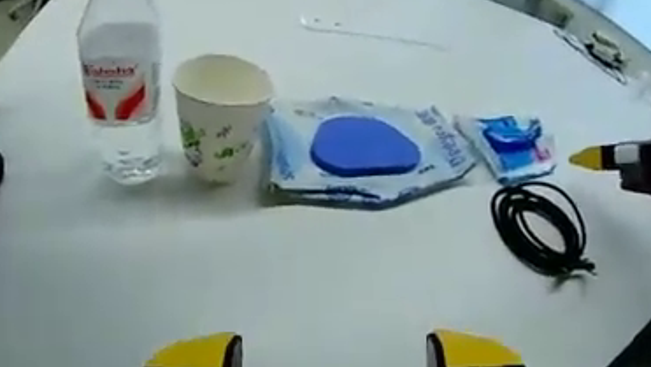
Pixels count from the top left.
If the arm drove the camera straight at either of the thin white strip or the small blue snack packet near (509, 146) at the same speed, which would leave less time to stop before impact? The small blue snack packet
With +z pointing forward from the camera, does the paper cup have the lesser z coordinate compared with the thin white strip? Yes
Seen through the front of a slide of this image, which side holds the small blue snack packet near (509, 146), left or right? Right
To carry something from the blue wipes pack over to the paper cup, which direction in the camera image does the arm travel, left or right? Left
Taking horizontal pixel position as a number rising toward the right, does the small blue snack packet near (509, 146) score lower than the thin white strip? No
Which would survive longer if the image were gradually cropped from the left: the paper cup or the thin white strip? The thin white strip
